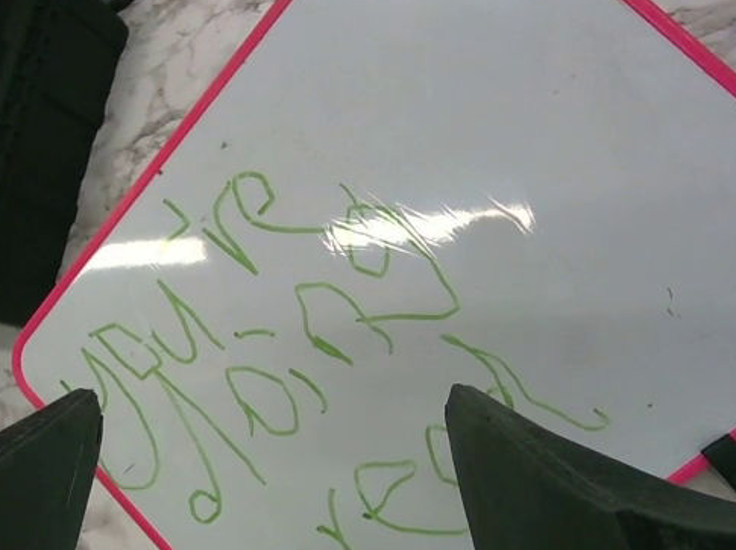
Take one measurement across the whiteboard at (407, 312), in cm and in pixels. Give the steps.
True span ≈ 34.8 cm
Endpoints: (154, 539), (704, 47)
Span in the image = sqrt((704 - 154)^2 + (539 - 47)^2) = 738 px
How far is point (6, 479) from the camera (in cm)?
8.9
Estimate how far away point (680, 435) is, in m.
0.25
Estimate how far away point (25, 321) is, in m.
0.65
